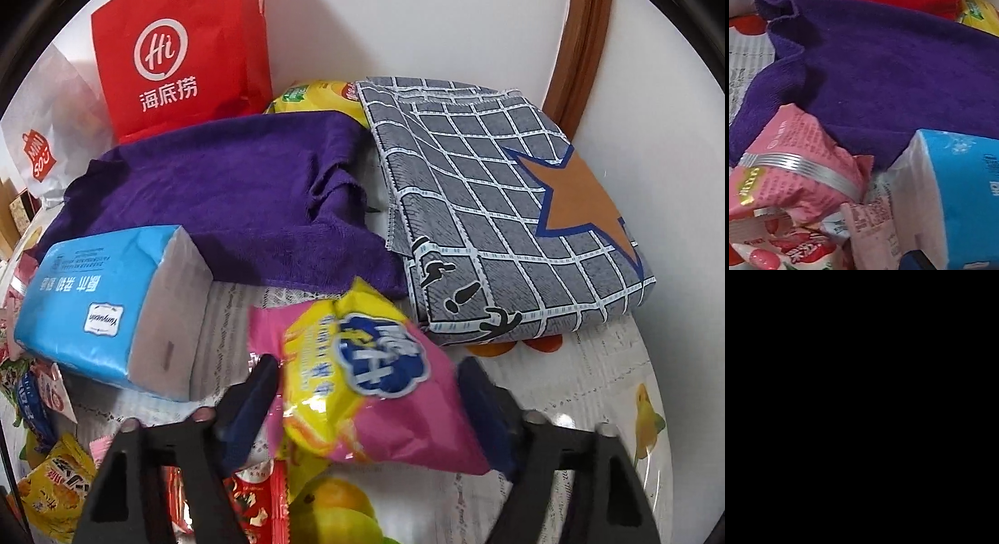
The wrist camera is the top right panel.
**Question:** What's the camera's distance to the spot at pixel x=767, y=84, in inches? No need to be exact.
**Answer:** 8

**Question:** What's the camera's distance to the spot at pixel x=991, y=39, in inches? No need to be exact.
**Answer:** 15

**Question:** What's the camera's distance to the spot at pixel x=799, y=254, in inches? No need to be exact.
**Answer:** 5

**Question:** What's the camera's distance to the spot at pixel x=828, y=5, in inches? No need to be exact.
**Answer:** 13

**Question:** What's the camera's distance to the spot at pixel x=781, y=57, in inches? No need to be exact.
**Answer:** 9

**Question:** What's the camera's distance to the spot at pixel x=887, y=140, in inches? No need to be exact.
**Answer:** 8

